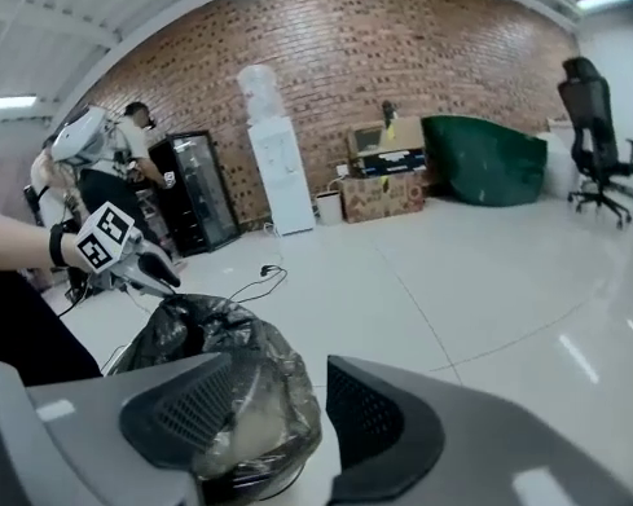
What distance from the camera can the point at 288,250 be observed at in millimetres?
1251

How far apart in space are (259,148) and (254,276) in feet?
3.007

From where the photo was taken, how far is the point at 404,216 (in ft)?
4.715

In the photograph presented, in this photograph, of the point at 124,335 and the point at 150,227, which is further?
the point at 150,227

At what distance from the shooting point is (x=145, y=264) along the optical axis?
28.5 centimetres

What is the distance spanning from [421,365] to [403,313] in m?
0.191

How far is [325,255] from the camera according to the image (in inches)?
42.71

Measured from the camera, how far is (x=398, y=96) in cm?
147.5

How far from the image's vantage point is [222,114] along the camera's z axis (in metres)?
1.450

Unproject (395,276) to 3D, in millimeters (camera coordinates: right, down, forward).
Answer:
(326, 93, 793)

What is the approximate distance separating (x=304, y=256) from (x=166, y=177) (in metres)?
1.382

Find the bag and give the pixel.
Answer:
[223, 343]

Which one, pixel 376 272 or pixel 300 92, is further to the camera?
pixel 300 92

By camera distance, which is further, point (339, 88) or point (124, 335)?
point (339, 88)

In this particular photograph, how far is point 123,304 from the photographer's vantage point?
2.937 ft

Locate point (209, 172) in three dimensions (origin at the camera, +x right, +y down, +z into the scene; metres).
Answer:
(-0.934, -0.735, 1.504)

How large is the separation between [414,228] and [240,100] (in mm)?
1776

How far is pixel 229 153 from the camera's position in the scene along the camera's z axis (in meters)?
1.613
